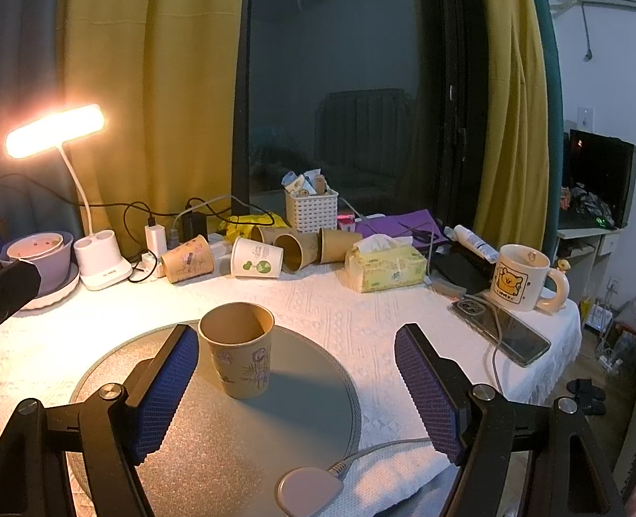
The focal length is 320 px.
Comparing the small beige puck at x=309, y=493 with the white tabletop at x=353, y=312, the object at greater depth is the white tabletop.
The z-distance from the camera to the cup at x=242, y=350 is 267 millimetres.
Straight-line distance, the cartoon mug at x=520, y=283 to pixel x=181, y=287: 569 millimetres.
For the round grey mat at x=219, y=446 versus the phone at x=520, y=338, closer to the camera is the round grey mat.
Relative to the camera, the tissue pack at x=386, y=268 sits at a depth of 511 millimetres.
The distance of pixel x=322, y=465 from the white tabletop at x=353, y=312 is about 262 millimetres.
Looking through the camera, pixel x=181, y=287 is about 516 millimetres away.
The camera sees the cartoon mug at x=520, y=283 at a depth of 437 millimetres.
